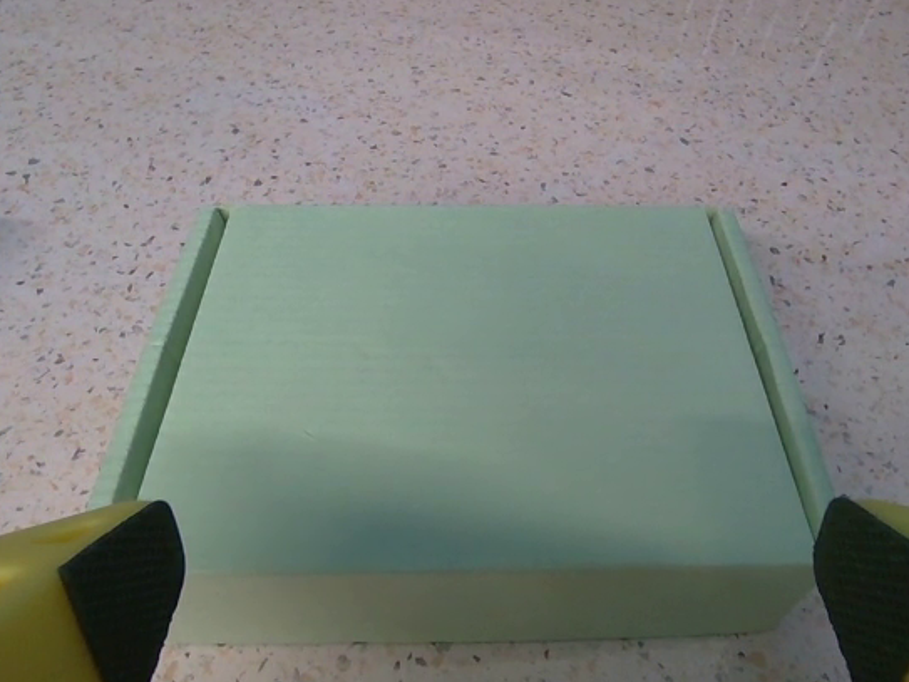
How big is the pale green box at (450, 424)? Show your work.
True span ≈ 15.3 cm
Edge pixels: (119, 424), (807, 424)
Span in the image = 807 - 119 = 688 px
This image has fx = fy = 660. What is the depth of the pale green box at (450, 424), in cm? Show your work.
Depth = focal length · true span / span in the image = 660 · 15.3 / 688 = 14.7 cm
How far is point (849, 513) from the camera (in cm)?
8.6
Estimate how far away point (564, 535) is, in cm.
13.1
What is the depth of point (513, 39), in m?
0.328
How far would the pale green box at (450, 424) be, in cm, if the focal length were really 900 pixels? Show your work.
Depth = focal length · true span / span in the image = 900 · 15.3 / 688 = 20.0 cm
